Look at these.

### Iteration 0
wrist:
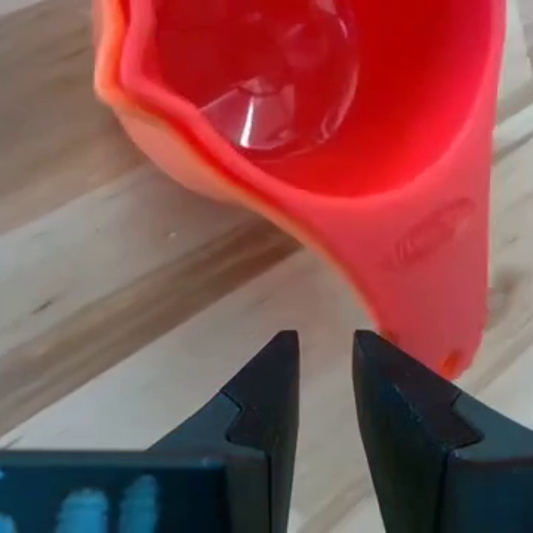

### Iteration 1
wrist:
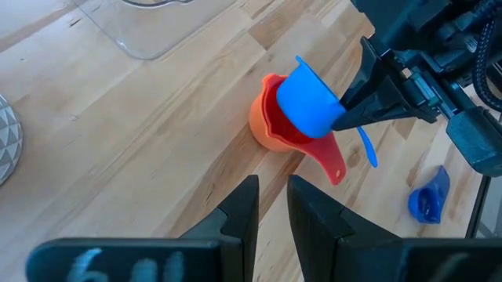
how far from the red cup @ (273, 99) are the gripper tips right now 17.0 cm.
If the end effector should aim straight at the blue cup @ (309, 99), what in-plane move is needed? 4.1 cm to the right and 1.4 cm up, then it's aligned.
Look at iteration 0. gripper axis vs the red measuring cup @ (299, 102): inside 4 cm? Nope
